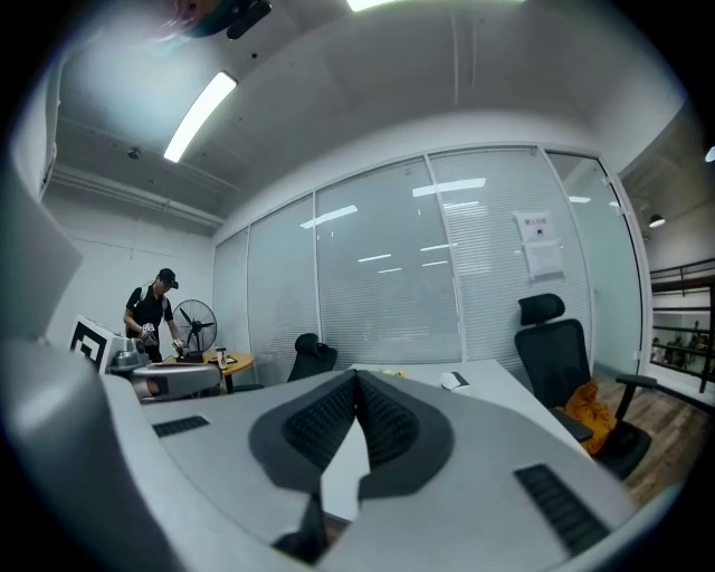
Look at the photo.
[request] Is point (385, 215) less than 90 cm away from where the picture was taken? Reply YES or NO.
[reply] NO.
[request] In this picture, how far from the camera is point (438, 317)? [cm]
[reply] Approximately 106 cm.
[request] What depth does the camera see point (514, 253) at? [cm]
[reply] Approximately 90 cm.
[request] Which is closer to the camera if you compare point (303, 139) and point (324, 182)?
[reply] Point (324, 182).
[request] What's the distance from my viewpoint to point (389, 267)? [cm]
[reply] Approximately 122 cm.
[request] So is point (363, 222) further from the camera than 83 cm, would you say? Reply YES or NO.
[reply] YES.
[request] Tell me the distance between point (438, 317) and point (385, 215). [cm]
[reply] Approximately 86 cm.
